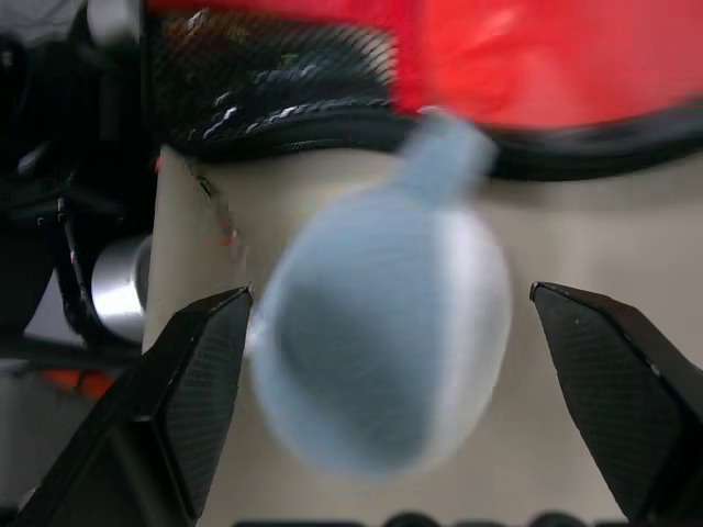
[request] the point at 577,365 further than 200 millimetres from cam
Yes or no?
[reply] no
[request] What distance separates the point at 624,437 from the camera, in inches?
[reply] 2.8 inches
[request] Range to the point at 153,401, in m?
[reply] 0.061 metres
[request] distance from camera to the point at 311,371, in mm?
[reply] 107 millimetres
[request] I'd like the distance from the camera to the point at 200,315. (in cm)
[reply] 7.9 centimetres
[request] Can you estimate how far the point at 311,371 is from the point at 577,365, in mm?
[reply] 59 millimetres
